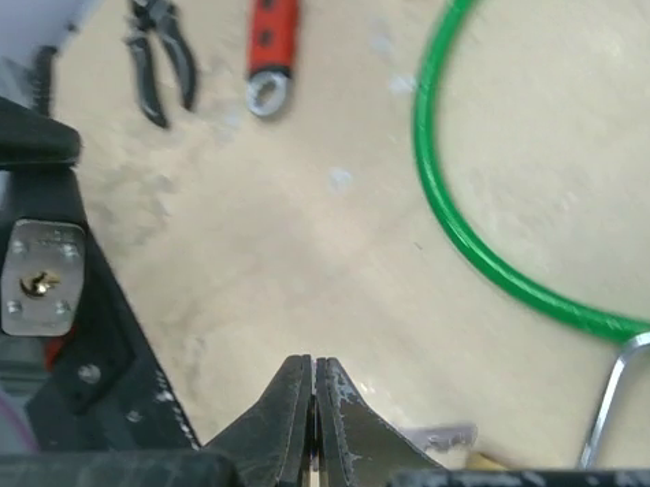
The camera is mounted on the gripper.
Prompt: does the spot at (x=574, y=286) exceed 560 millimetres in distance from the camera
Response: No

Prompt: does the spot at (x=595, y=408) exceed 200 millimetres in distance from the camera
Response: Yes

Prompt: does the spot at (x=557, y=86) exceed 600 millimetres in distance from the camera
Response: No

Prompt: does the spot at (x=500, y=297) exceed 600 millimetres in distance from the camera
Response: No

